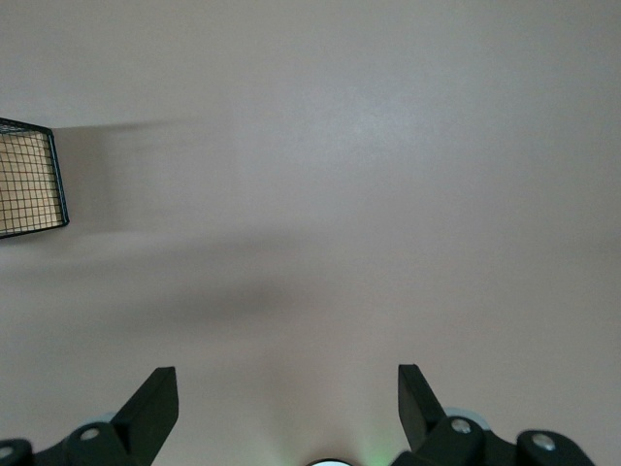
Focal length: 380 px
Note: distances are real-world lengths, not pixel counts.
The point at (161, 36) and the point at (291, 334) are 20.7 in apart.
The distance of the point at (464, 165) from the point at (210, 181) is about 16.4 in.
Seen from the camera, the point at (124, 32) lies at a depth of 22.7 in.
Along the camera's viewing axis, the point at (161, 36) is 22.8 in out.
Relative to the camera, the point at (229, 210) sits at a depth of 24.4 in.
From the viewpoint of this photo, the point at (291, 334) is 25.8 in away.
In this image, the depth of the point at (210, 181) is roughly 24.1 in.
